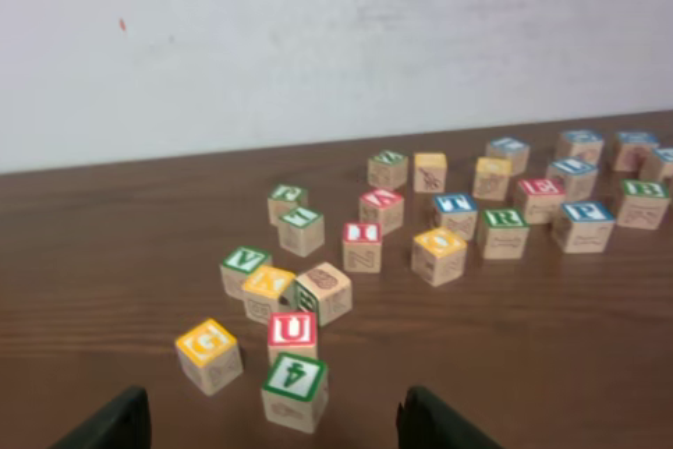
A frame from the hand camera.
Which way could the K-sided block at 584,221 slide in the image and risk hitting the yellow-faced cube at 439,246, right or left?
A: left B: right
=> A
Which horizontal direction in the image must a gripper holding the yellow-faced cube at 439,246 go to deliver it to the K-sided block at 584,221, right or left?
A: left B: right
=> B
